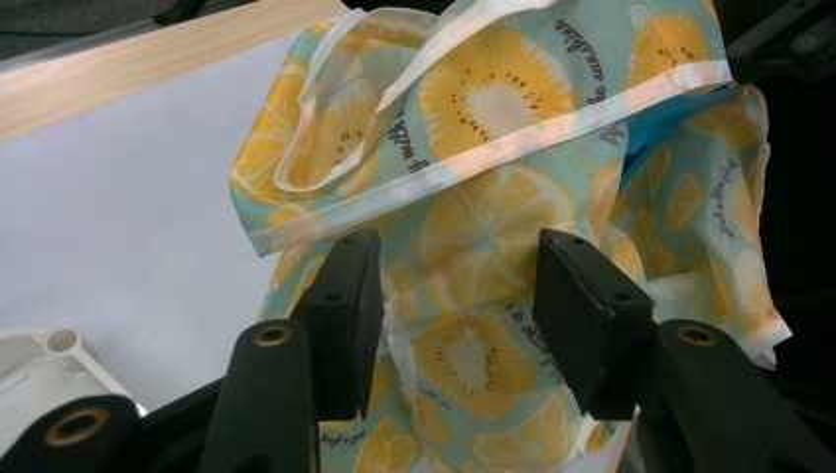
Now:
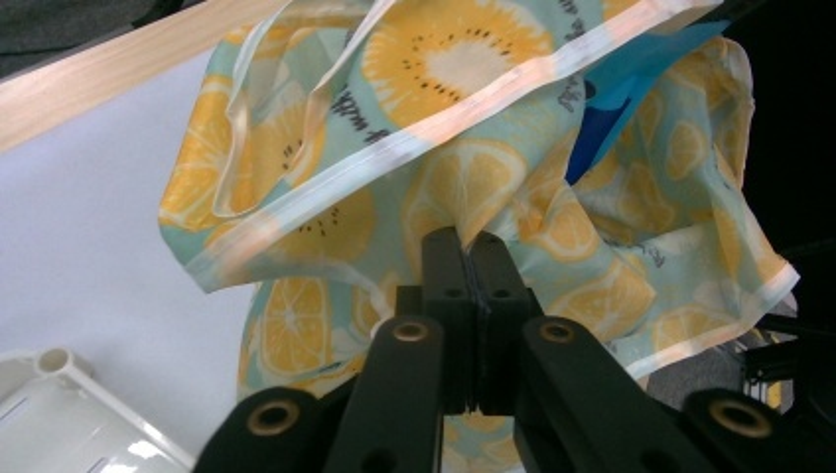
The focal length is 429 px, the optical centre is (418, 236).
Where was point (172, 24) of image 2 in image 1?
[204, 25]
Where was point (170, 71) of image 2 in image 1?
[198, 70]
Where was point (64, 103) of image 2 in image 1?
[92, 90]
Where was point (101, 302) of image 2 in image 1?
[110, 288]
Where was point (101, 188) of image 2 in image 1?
[121, 176]
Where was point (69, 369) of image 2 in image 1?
[77, 351]
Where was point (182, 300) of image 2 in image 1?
[189, 294]
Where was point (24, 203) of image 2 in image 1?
[45, 184]
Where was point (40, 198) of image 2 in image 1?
[61, 179]
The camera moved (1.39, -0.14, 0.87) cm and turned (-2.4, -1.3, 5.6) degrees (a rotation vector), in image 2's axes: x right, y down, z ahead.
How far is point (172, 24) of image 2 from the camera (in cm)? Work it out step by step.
Match in image 1: (204, 25)
Lens distortion: small
Without the rotation = (204, 25) rotated by (2.4, 1.3, -5.6) degrees = (191, 27)
Parallax in x = 191 - 172 = 19 px
Pixels from centre = 191 - 418 = -227 px
Depth = (focal length · move right - pixels from centre · move ahead) / parallax = (429 · 1.39 - (-227) · 0.87) / 19 = (596.31 - (-197.49)) / 19 = 793.8 / 19 = 41.8 cm
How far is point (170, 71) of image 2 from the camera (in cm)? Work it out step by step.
Match in image 1: (198, 70)
Lens distortion: small
Without the rotation = (198, 70) rotated by (2.4, 1.3, -5.6) degrees = (191, 73)
Parallax in x = 191 - 170 = 21 px
Pixels from centre = 191 - 418 = -227 px
Depth = (focal length · move right - pixels from centre · move ahead) / parallax = (429 · 1.39 - (-227) · 0.87) / 21 = (596.31 - (-197.49)) / 21 = 793.8 / 21 = 37.8 cm
